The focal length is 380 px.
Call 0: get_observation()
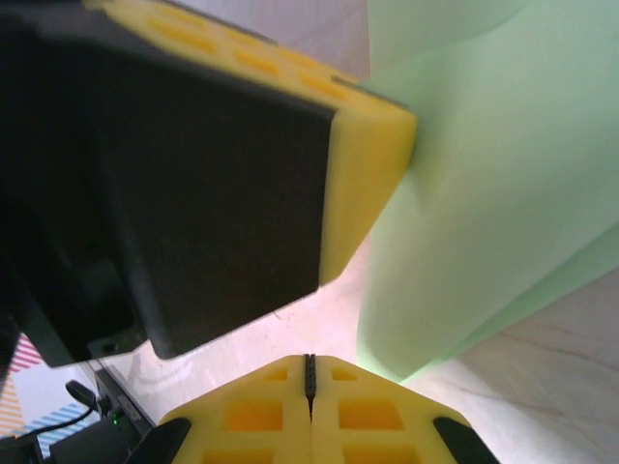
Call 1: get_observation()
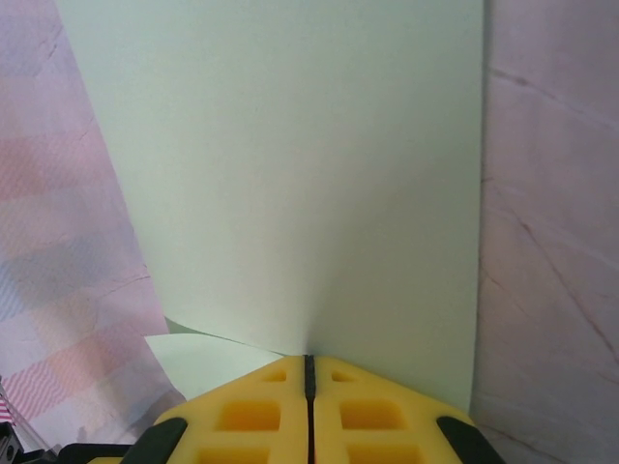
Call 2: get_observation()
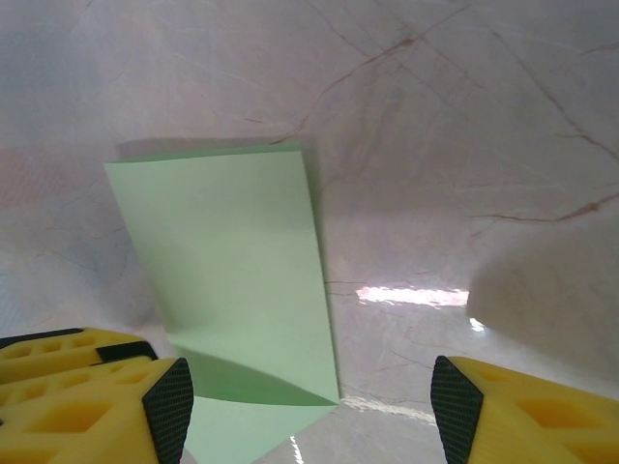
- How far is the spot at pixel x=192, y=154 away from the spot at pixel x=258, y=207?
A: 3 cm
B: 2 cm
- A: 3 cm
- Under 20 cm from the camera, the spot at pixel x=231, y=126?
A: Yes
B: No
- A: Yes
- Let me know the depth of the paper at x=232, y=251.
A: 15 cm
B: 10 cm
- A: 15 cm
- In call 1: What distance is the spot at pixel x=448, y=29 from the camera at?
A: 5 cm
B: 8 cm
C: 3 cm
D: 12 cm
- A: 5 cm
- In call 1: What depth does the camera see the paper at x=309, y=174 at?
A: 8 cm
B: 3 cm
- A: 8 cm
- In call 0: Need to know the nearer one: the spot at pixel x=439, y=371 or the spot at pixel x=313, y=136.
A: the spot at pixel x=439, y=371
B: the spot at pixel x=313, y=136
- B: the spot at pixel x=313, y=136
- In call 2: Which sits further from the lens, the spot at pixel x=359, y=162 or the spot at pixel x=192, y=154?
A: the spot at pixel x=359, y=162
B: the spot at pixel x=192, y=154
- B: the spot at pixel x=192, y=154
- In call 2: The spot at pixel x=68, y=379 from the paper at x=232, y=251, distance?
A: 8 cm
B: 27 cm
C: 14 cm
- A: 8 cm
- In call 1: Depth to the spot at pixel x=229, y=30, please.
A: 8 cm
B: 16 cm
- A: 8 cm
